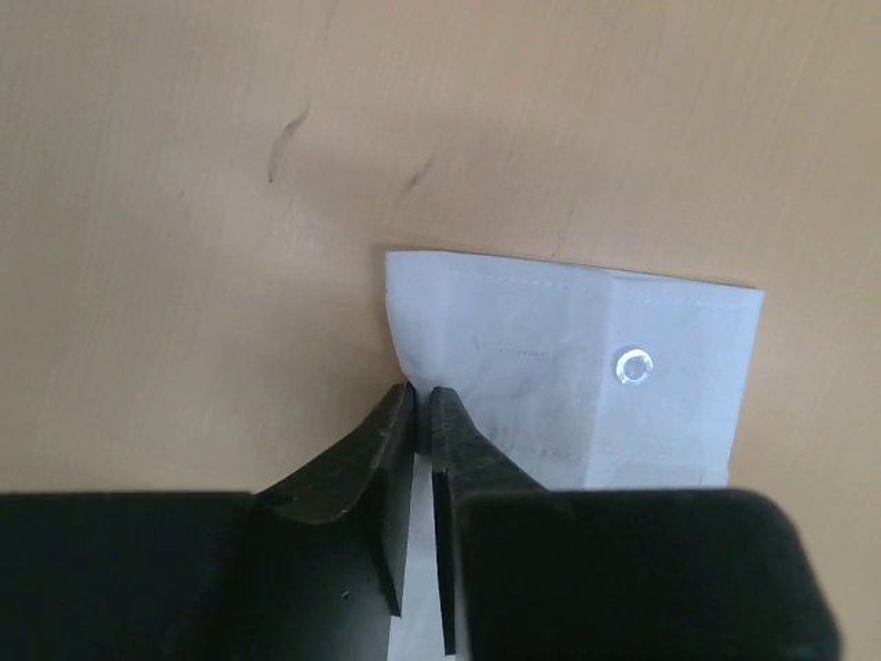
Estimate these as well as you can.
Prompt: What's the silver button's width?
Response: 1.1 cm

Prompt: Give the depth of the silver button relative to the camera.
1. 14.7 cm 2. 7.5 cm
Response: 1

